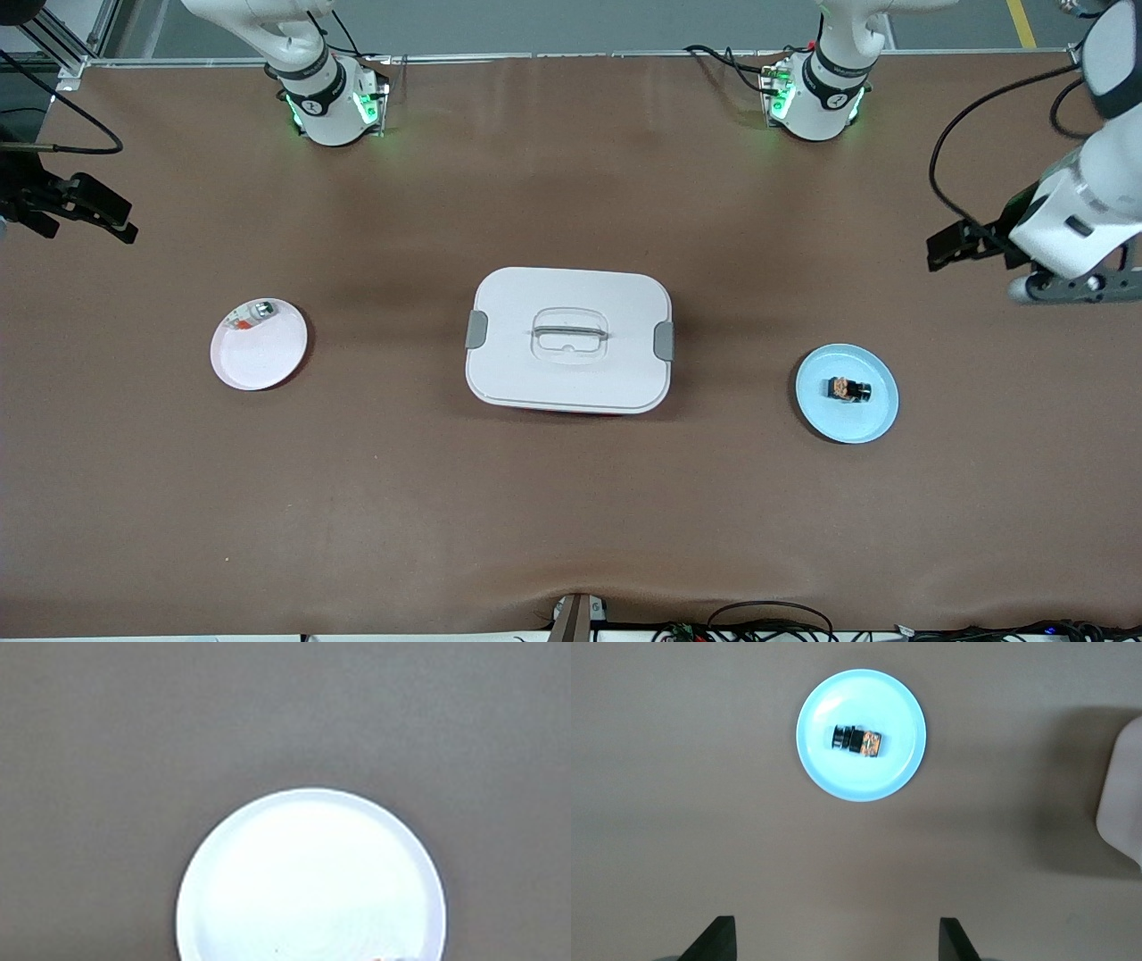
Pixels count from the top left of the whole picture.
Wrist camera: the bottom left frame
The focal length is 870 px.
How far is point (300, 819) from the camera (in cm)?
60.3
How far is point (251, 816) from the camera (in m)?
0.596
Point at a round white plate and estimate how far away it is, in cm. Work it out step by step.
Position in the image: (273, 893)
Edge pixels: (176, 922), (444, 922)
Apparent span = 444 - 176 = 268 px
True span ≈ 18.5 cm
Distance from the camera = focal length × true span / apparent span = 870 × 18.5 / 268 = 60.1 cm
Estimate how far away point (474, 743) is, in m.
0.605
